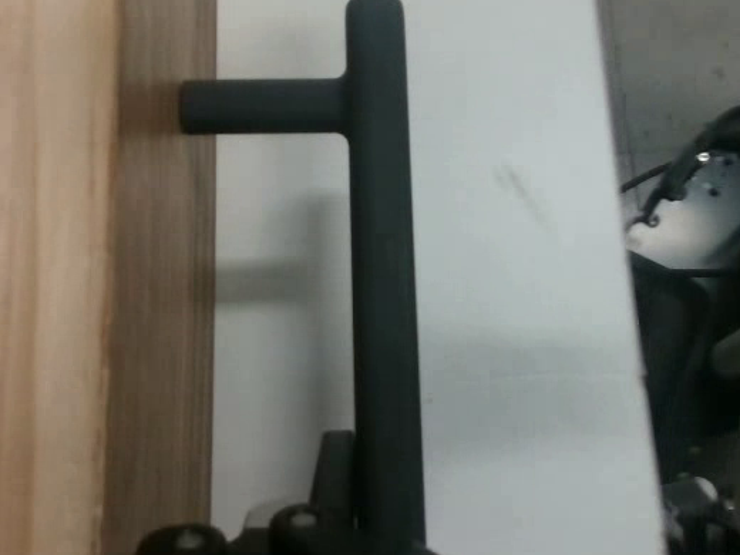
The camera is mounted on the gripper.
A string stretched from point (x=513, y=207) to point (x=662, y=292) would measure 47.8 cm.
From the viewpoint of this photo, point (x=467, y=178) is 29.5 cm away.
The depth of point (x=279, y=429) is 27.2 cm.
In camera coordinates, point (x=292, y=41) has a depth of 30.8 cm.
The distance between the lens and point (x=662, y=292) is 72.5 cm.
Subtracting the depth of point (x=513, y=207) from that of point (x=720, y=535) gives 34.5 cm.
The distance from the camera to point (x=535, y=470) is 26.9 cm.
